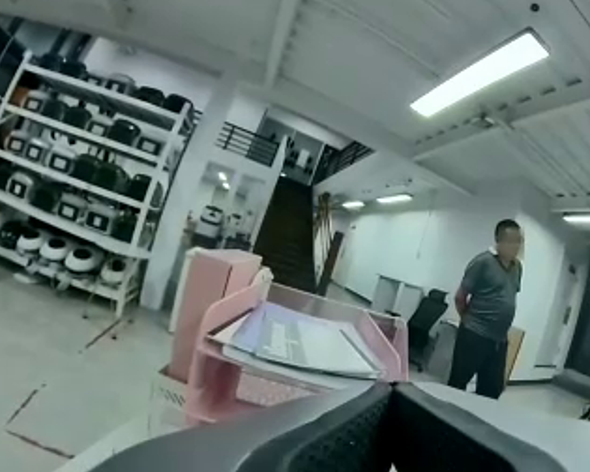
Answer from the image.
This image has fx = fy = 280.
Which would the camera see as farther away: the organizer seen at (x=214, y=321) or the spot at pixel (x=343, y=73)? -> The spot at pixel (x=343, y=73)
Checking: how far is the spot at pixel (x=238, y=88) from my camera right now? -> About 318 centimeters
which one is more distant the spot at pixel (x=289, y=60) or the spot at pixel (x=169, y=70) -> The spot at pixel (x=169, y=70)
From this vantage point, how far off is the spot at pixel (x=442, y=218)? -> About 409 centimeters
